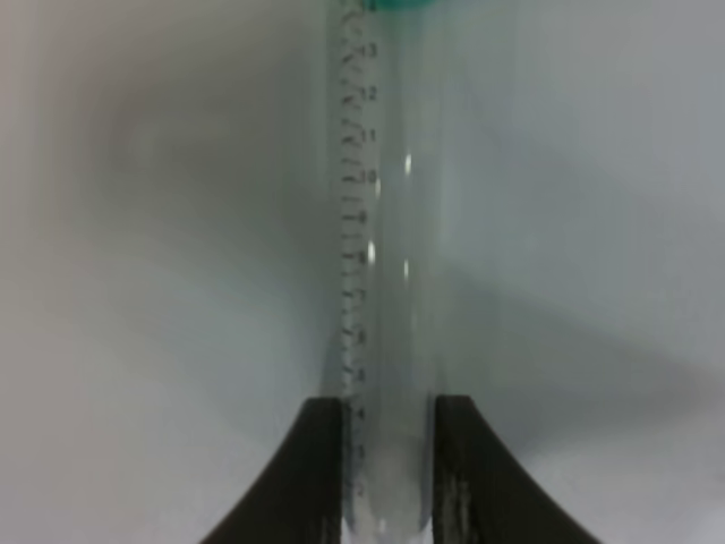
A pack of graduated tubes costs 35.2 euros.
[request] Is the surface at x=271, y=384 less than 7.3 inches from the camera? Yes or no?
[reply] yes
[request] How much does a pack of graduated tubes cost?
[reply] A pack of graduated tubes costs 35.2 euros.
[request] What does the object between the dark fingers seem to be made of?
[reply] Clear plastic or glass
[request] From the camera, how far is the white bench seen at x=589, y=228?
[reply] 4.8 inches
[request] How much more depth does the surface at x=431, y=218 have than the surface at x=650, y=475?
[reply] 1.2 inches
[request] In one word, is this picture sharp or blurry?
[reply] Blurry
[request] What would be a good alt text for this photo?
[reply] A clear tube with a numbered scale sits between two dark gripper fingers above a pale surface.
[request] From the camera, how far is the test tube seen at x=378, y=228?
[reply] 5.0 inches
